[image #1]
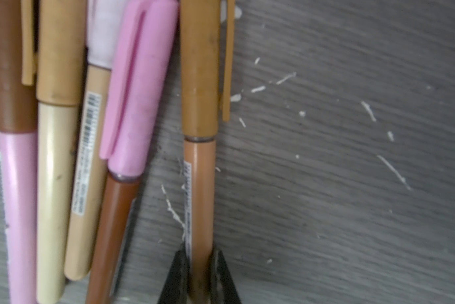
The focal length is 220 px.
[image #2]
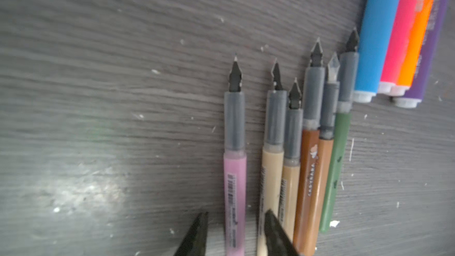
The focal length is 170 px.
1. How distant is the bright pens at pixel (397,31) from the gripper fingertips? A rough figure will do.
5 inches.
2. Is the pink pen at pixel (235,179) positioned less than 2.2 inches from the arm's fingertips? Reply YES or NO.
YES.
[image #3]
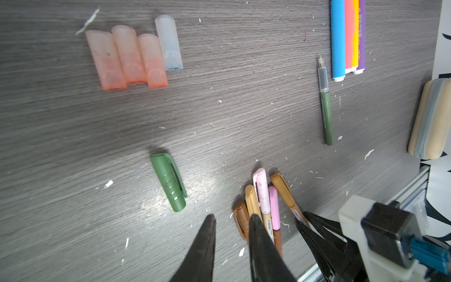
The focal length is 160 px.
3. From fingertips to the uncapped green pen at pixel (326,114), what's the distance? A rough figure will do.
8 inches.
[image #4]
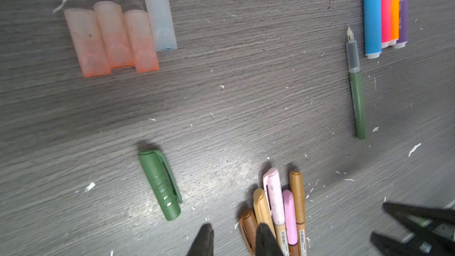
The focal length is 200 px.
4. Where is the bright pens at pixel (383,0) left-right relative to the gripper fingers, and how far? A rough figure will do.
7 inches right.
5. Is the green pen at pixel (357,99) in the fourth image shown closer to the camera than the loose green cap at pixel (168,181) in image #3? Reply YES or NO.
NO.
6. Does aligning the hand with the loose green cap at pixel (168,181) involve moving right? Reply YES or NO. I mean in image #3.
NO.
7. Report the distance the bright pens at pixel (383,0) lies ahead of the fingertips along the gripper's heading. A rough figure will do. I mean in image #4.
7 inches.
